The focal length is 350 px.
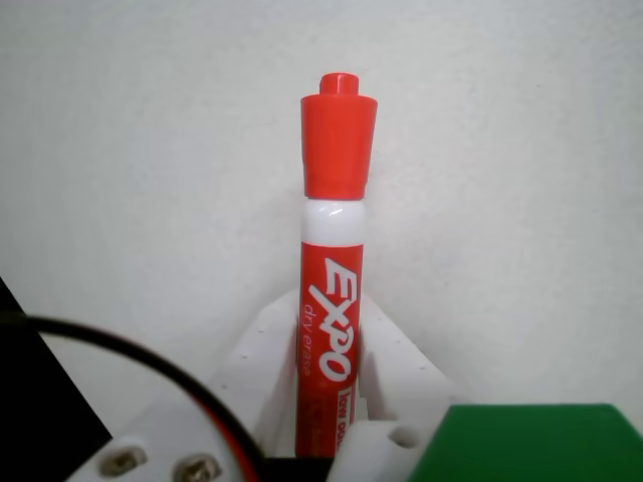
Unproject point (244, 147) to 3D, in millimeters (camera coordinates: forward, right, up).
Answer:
(140, -30, 40)

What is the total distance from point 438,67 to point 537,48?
0.03 m

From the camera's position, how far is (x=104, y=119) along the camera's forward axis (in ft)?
0.49

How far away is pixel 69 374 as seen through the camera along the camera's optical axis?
0.620ft

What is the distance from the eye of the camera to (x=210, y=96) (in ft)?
0.45

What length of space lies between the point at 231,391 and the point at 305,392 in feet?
0.12

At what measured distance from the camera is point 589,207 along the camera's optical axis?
4.69 inches

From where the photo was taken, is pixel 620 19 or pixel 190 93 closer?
pixel 620 19

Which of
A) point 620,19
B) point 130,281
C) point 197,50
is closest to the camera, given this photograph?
point 620,19

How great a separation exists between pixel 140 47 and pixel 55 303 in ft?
0.44

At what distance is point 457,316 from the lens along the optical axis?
137 millimetres

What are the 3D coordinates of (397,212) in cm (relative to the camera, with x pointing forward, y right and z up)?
(13.3, 3.0, 1.3)

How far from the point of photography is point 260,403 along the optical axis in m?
0.08

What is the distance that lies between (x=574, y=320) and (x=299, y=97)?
5.15 inches

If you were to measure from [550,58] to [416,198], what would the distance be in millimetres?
60

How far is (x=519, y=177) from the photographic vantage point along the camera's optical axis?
0.12 meters

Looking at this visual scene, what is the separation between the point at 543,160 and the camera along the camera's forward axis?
119 mm

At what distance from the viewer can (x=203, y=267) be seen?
0.513 ft

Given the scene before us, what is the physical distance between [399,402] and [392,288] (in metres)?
0.07

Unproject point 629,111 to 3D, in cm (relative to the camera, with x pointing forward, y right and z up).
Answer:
(11.0, 10.0, 4.3)

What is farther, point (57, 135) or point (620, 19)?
point (57, 135)

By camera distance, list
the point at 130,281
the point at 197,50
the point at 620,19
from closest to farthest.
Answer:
the point at 620,19, the point at 197,50, the point at 130,281

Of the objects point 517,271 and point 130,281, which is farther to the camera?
point 130,281
